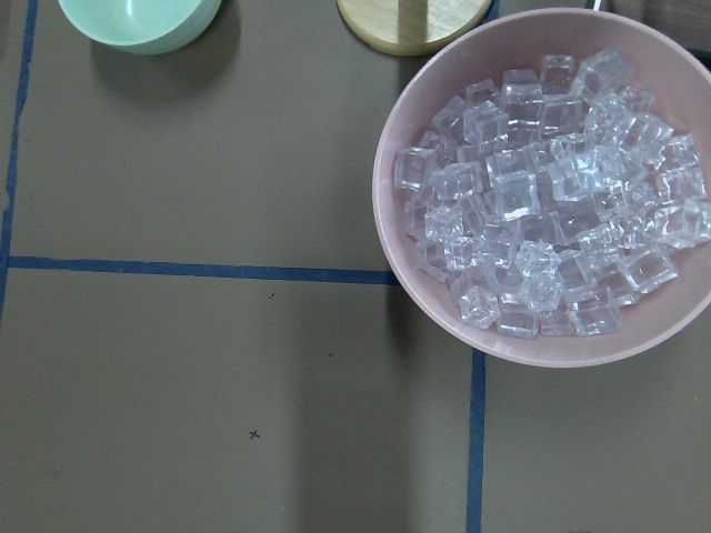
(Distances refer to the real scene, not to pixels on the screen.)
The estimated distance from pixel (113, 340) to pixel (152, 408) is 6 centimetres.
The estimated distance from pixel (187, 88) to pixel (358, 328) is 25 centimetres.
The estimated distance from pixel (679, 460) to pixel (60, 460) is 47 centimetres.
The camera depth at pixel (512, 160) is 32 centimetres.
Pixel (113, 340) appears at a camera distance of 42 centimetres.
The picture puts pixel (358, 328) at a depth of 39 centimetres.
